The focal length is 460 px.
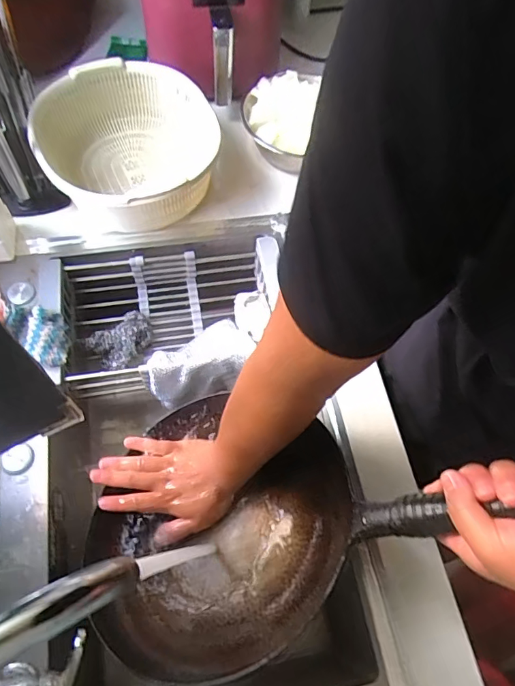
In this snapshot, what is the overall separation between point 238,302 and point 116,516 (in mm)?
364

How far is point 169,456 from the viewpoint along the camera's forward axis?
0.62m

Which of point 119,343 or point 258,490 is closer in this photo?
point 258,490

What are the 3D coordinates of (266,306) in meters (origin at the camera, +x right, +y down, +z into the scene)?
(0.014, -0.056, 0.724)

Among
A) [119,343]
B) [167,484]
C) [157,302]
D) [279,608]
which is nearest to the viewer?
[279,608]

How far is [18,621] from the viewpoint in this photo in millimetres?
218

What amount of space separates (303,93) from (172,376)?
1.821ft

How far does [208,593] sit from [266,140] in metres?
0.68

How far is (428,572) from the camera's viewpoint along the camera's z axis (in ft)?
1.73

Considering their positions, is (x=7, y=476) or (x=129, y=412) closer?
(x=7, y=476)

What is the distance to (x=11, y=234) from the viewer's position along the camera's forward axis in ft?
2.32

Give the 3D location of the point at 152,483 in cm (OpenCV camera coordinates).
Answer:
(-13.9, 18.5, 59.1)

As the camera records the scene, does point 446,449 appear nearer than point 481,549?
No

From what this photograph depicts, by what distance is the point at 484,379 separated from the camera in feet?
1.42

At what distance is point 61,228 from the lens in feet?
2.40

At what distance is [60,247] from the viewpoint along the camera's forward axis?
716 millimetres

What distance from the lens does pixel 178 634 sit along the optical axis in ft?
1.60

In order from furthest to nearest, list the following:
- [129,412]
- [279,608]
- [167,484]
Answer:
[129,412], [167,484], [279,608]

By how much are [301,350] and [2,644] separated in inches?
9.83

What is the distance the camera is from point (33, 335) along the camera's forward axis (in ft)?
1.98

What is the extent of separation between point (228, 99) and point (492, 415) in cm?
70.3

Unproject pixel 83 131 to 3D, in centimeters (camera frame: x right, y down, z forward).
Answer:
(-30.0, -36.3, 80.2)

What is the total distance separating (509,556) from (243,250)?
57.8cm
